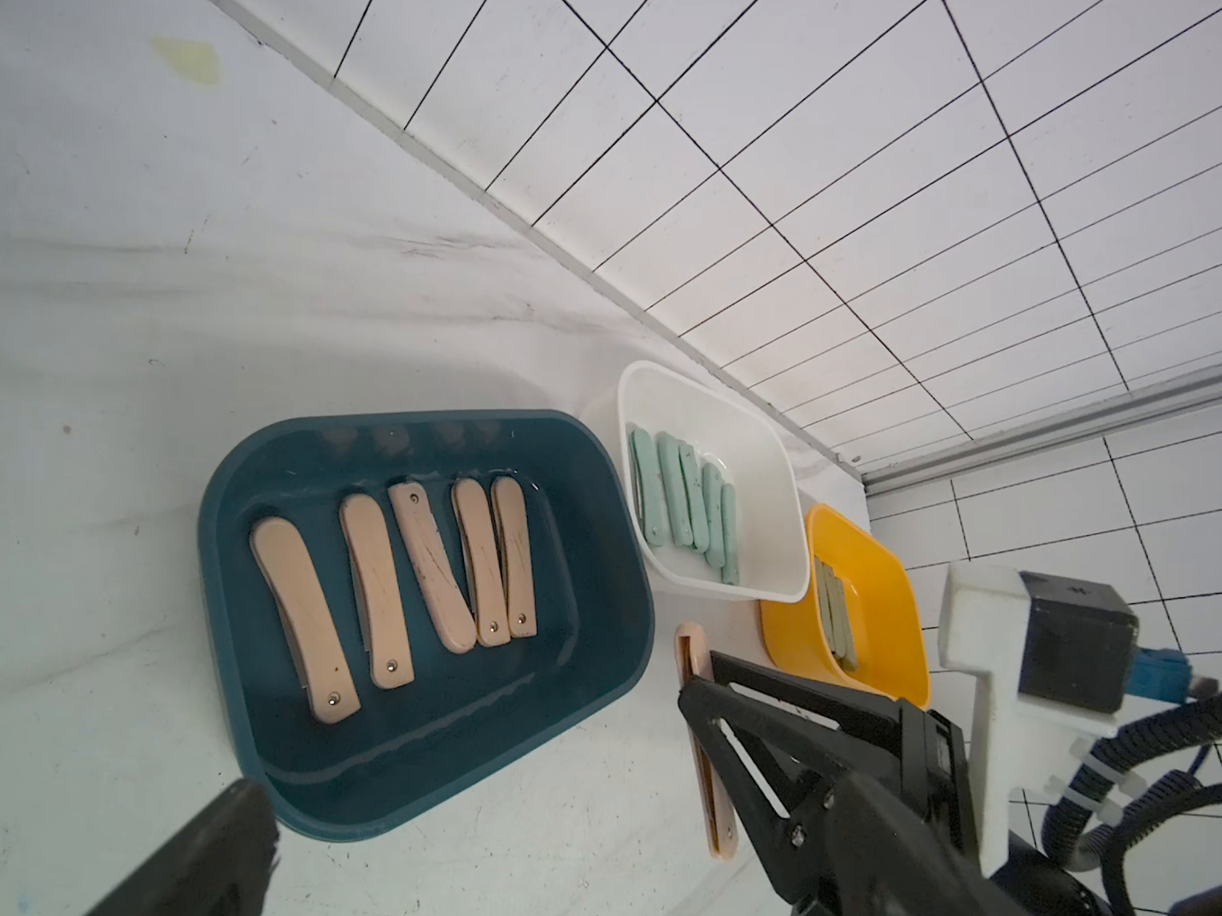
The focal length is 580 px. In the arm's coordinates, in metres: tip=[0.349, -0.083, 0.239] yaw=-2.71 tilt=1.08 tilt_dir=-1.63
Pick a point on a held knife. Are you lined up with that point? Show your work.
Held knife: at (690, 649)
Spot straight below the gripper: (195, 775)
Offset right in the picture: about 0.162 m
Offset up in the picture: about 0.049 m
Picture right, in the arm's axes = (cos(yaw), sin(yaw)) = (cos(-2.71), sin(-2.71)) = (-0.908, -0.418)
Picture up, in the arm's axes = (-sin(yaw), cos(yaw)) = (0.418, -0.908)
Move = offset right * picture right + offset up * picture up = 0.162 * (-0.908, -0.418) + 0.049 * (0.418, -0.908) = (-0.127, -0.112) m
Target = tip + move = (0.349, -0.083) + (-0.127, -0.112) = (0.222, -0.195) m
Distance to move = sqrt((-0.127)^2 + (-0.112)^2) = 0.169 m
Lined up (within 0.02 m)? 0.169 >= 0.02, so no
